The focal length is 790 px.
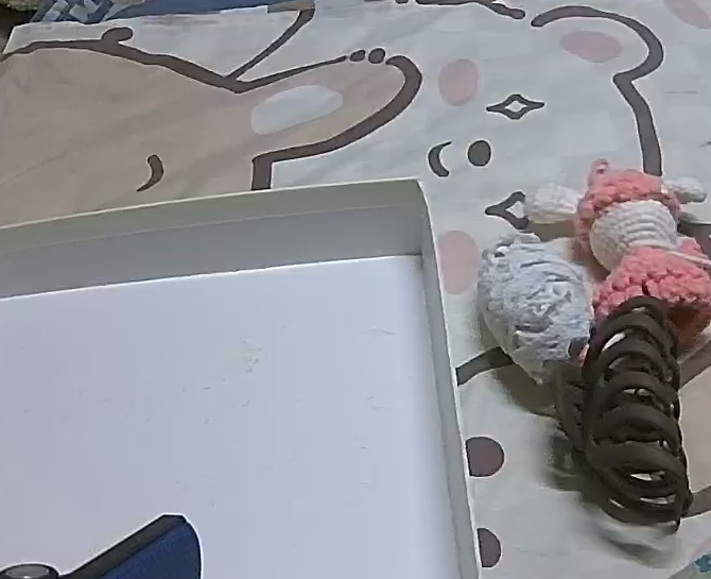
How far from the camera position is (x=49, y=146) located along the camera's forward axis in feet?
1.803

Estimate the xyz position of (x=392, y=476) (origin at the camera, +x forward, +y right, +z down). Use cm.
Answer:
(33.6, 1.5, 8.0)

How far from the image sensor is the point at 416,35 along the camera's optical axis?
0.574 meters

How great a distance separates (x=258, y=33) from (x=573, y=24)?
0.803ft

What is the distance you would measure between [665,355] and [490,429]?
3.37 inches

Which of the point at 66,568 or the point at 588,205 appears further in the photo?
the point at 588,205

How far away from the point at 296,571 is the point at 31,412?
17.2cm

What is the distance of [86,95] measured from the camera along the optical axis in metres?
0.579

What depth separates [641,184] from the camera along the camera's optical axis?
1.245 feet

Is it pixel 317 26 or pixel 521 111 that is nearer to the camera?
pixel 521 111

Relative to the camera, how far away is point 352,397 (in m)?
0.368

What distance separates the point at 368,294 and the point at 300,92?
0.210m

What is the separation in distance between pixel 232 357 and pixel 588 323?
17.5 centimetres

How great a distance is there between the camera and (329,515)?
1.075ft

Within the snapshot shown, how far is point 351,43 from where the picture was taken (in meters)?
0.584

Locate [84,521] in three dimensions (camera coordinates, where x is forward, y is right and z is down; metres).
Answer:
(0.341, -0.127, 0.103)

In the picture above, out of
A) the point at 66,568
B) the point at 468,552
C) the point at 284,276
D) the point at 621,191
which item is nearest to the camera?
the point at 468,552

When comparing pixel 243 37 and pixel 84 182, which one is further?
pixel 243 37

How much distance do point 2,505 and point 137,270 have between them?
151mm

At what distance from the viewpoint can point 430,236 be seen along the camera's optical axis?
0.388 meters

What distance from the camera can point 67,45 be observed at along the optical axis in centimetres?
60.3

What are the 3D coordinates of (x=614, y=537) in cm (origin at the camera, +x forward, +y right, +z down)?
(30.1, 10.5, 10.1)

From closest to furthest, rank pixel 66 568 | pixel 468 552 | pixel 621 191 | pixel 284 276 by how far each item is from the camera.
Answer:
pixel 468 552 → pixel 66 568 → pixel 621 191 → pixel 284 276
